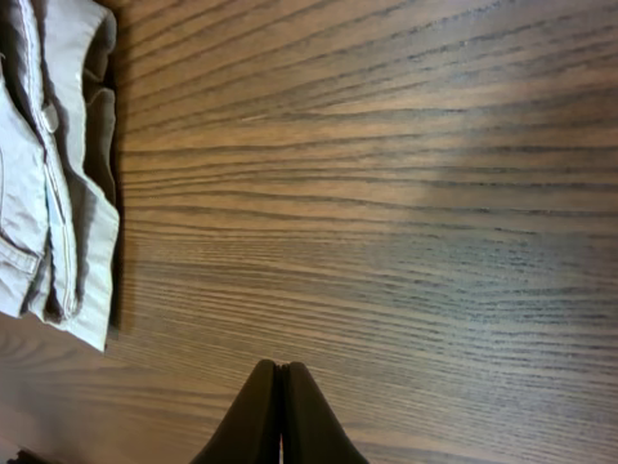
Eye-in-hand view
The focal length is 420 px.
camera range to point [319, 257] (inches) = 8
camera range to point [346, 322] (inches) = 8
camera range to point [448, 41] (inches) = 5
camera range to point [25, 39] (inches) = 8
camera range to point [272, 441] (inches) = 3
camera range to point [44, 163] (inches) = 9
